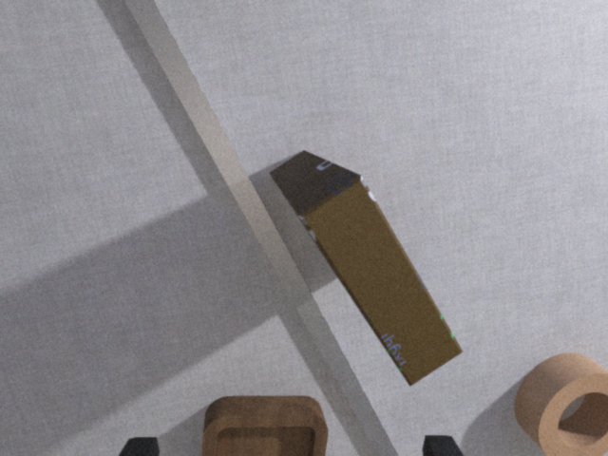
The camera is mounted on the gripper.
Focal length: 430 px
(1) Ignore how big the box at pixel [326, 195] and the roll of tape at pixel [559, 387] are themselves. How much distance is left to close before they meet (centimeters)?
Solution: 11
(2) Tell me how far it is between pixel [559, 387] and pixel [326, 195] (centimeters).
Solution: 18
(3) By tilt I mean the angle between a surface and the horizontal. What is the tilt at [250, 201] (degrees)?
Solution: 0
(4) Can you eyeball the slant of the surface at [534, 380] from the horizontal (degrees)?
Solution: 90
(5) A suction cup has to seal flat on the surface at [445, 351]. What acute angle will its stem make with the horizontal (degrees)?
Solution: 90
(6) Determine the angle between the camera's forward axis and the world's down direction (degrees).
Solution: 17
